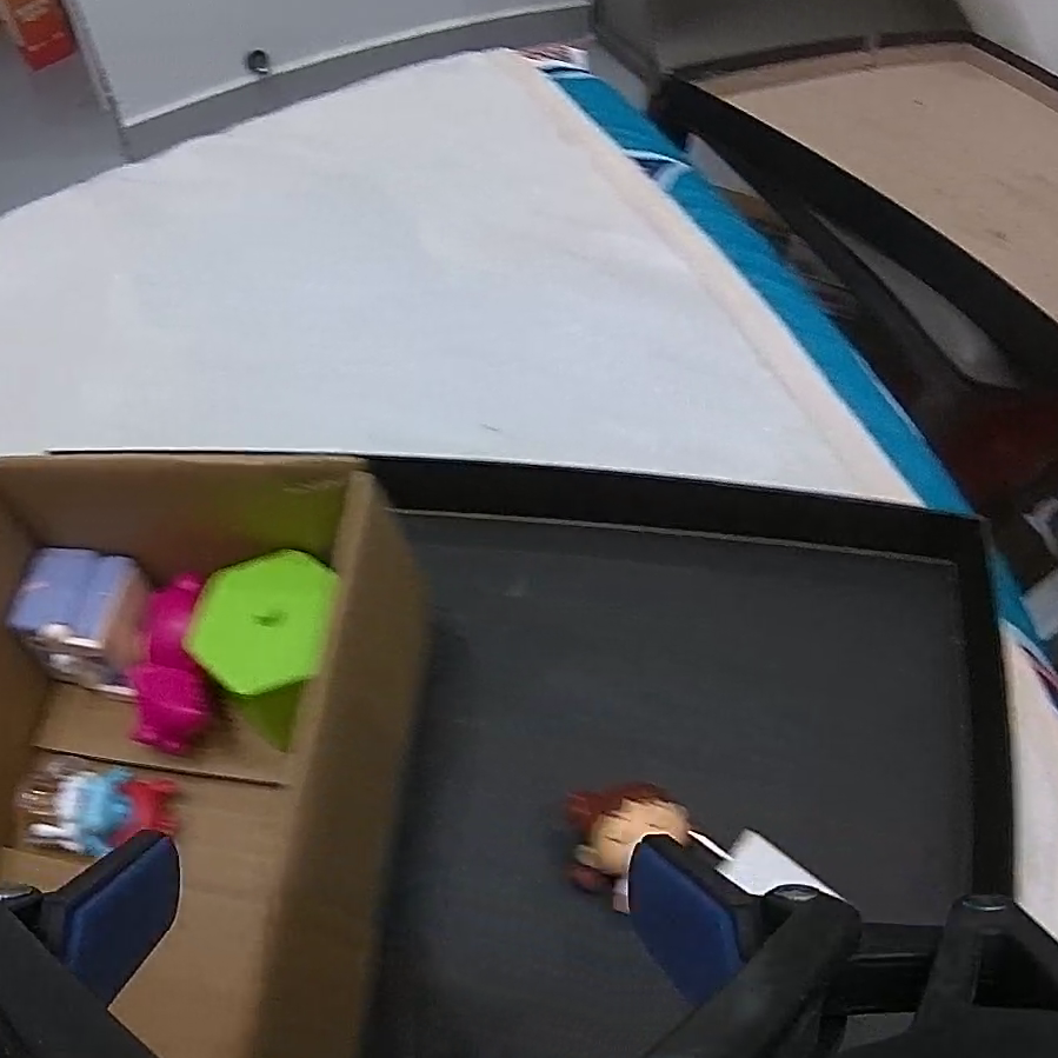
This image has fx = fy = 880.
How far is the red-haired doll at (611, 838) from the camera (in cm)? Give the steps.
Real size ≈ 4.3 cm
Endpoints: (574, 881), (658, 786)
Size in the image = √((658 - 574)² + (881 - 786)²) = 127 px
Distance from the camera = focal length · real size / size in the image = 880 · 4.3 / 127 = 29.8 cm
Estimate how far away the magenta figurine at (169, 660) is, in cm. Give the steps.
Real size ≈ 6.1 cm
Endpoints: (166, 587), (173, 754)
Size in the image = √((173 - 166)² + (754 - 587)²) = 167 px
Distance from the camera = focal length · real size / size in the image = 880 · 6.1 / 167 = 32.1 cm
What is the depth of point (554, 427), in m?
0.385
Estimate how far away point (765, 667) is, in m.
0.314
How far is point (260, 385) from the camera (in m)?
0.426
